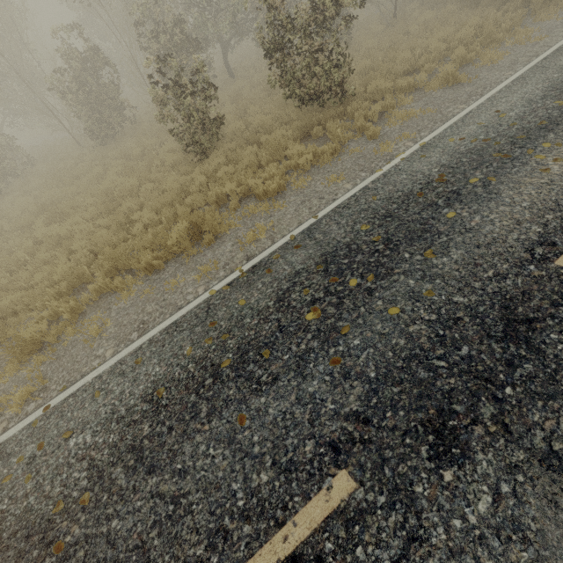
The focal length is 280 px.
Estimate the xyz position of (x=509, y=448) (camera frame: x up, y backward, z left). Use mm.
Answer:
(-1463, -2471, -2004)

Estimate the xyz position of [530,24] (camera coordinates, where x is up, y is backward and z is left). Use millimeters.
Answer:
(8791, -9617, -8520)

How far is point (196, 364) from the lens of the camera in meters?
4.14

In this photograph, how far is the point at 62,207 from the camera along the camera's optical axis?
1062 centimetres

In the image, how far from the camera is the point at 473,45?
916 cm

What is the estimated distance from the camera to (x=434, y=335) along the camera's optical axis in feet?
10.9

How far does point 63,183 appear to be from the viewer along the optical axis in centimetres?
1416

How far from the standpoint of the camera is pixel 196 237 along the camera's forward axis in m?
6.71

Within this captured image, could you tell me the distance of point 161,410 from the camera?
3803mm

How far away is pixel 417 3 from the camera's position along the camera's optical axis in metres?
15.5

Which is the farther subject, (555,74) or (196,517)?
(555,74)

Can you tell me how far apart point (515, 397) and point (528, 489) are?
2.47ft

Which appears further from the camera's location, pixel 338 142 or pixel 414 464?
pixel 338 142

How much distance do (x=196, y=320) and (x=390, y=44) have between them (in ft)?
50.6

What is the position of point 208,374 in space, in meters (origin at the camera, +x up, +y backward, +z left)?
(-1.30, -3.95, 1.02)

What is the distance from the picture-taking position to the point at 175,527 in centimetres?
283

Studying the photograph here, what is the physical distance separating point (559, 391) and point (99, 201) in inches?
453

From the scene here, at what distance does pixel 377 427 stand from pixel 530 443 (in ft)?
4.12

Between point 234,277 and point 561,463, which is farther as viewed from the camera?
point 234,277

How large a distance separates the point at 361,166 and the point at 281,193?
6.78ft

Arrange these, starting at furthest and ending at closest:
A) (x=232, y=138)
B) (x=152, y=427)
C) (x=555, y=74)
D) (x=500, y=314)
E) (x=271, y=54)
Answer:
(x=232, y=138), (x=271, y=54), (x=555, y=74), (x=152, y=427), (x=500, y=314)

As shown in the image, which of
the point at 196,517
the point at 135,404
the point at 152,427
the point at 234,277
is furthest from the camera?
the point at 234,277

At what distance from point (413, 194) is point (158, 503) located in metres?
5.90
